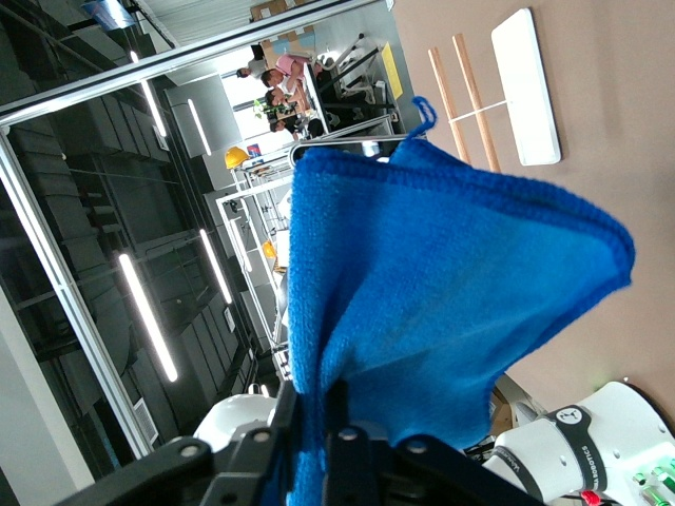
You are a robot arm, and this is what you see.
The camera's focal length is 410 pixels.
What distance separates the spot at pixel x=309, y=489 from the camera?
14 cm.

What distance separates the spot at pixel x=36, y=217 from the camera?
115 cm.

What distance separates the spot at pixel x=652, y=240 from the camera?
53 cm.

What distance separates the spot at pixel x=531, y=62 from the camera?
64 cm.

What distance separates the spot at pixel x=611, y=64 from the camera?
51 cm.

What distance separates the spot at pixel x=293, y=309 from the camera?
14 cm.

